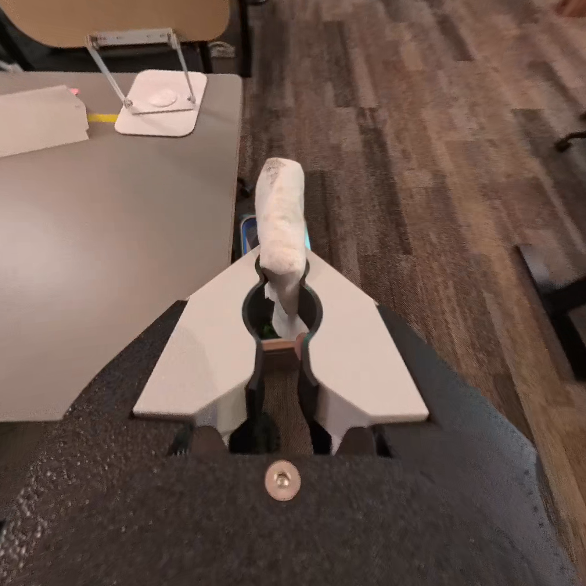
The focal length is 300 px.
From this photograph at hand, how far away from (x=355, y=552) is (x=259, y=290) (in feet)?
0.237

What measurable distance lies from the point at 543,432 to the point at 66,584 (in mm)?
1412

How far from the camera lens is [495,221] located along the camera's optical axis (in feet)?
4.614

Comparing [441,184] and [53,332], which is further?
[441,184]

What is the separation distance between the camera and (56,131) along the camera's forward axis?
559 mm

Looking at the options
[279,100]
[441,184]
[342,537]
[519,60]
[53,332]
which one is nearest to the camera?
[342,537]

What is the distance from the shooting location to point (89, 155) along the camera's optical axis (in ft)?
1.865

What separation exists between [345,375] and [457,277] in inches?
54.75

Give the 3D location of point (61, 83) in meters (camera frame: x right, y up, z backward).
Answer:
(-0.549, 0.498, -0.650)

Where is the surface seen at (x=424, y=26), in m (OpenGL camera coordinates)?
(0.978, 1.999, -2.097)

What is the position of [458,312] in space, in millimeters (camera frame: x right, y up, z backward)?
(663, -69, -1217)

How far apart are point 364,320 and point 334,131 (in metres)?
1.773

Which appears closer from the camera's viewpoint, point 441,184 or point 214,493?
point 214,493

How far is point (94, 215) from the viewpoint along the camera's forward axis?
1.687ft

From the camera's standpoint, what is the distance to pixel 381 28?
6.760ft

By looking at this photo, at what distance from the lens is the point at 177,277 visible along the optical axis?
47.5cm

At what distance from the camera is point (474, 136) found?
163.2cm

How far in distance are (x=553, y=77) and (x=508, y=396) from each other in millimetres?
2158

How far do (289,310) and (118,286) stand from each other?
43.5cm

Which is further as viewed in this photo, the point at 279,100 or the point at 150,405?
the point at 279,100

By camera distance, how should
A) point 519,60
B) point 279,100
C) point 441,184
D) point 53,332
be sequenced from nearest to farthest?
point 53,332 → point 441,184 → point 279,100 → point 519,60

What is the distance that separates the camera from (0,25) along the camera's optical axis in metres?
0.726

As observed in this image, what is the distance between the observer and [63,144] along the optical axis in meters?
0.571
